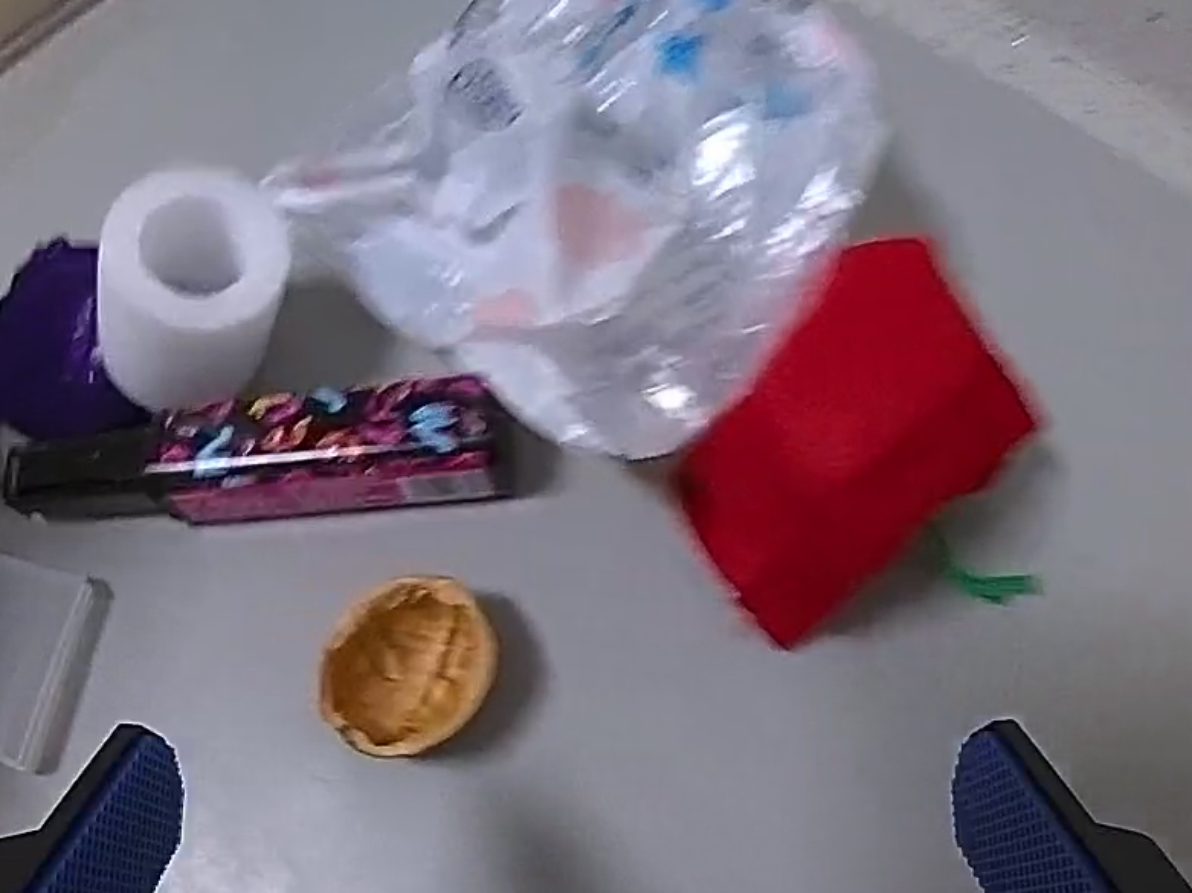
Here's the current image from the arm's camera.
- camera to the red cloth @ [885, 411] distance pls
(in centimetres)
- Close to 15.5 centimetres.
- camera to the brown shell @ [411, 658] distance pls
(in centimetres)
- Close to 18.9 centimetres.
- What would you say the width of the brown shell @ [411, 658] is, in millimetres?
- Close to 38 millimetres.
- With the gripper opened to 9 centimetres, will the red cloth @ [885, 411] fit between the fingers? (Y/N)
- Y
